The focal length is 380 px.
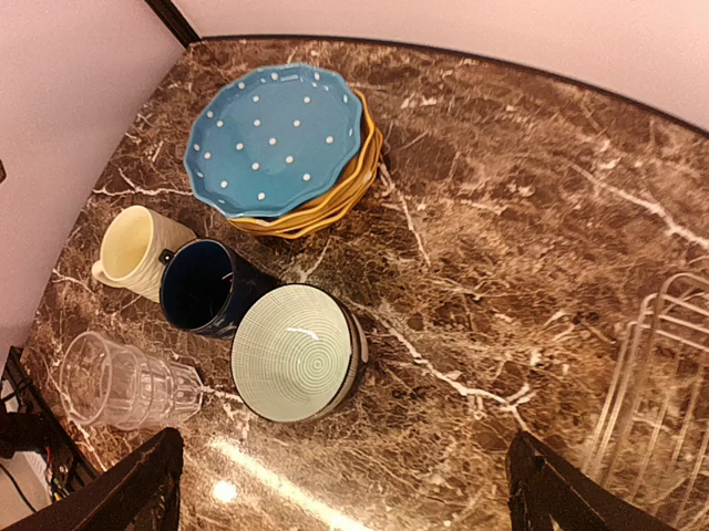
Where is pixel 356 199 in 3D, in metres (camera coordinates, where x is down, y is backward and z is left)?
(-0.067, -0.374, -0.012)

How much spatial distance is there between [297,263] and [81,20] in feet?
1.92

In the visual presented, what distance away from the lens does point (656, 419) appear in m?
0.24

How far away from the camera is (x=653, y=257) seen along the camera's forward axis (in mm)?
287

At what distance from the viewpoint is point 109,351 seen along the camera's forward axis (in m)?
0.27

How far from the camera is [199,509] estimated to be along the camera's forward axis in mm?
338

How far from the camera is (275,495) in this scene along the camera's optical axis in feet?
1.06

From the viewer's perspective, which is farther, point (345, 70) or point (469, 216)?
point (345, 70)

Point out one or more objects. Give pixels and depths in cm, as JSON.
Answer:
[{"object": "bowl", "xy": [296, 352], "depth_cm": 30.5}, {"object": "yellow plates", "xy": [332, 204], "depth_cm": 36.3}]

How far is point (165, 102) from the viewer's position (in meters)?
0.57

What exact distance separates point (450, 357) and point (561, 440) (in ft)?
0.42

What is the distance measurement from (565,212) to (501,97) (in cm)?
15.9

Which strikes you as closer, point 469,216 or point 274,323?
point 274,323

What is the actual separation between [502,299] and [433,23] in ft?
1.19

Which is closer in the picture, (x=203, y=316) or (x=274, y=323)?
(x=274, y=323)

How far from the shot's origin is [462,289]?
33.7 centimetres

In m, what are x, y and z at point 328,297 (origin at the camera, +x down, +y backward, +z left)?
(0.023, -0.289, 0.012)

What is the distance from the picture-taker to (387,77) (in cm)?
44.2
